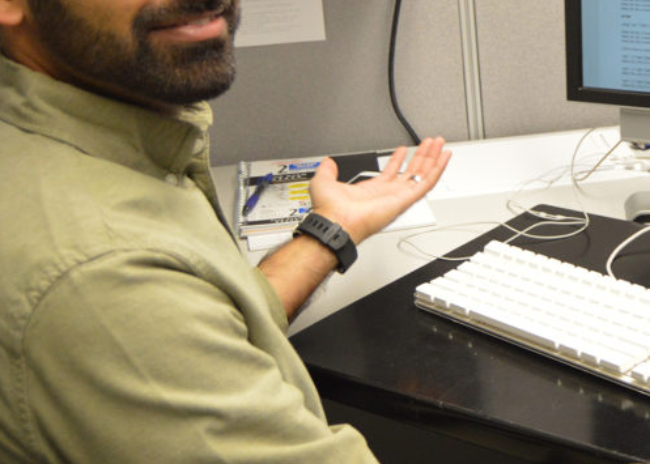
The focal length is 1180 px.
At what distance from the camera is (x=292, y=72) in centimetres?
163

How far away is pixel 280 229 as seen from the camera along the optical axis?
141 centimetres

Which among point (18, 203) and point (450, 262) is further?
point (450, 262)

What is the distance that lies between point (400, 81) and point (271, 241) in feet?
1.22

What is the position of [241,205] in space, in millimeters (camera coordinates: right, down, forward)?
(-103, -33, 1489)

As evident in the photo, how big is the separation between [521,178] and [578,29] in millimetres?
240

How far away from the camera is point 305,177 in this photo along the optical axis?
155 centimetres

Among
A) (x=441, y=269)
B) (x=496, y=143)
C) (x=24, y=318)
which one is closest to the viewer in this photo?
(x=24, y=318)

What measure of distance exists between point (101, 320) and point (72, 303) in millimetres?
20

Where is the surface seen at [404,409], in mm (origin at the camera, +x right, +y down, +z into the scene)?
(69, 152, 1020)

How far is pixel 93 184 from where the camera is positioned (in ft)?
2.68

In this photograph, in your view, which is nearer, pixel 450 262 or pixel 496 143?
pixel 450 262

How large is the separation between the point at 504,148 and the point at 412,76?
16cm

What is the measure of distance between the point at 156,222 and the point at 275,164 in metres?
0.81

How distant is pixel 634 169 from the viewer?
1.48 metres

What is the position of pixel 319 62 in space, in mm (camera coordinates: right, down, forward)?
(-7, -234, 1625)

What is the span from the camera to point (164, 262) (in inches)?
30.4

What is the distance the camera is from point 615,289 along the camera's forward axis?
108 centimetres

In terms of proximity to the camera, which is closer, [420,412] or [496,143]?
[420,412]

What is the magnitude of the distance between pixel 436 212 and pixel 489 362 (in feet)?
1.30

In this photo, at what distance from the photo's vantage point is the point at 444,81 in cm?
164

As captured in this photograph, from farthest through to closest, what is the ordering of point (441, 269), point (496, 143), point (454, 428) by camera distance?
point (496, 143) > point (441, 269) > point (454, 428)

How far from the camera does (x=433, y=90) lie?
1.64m
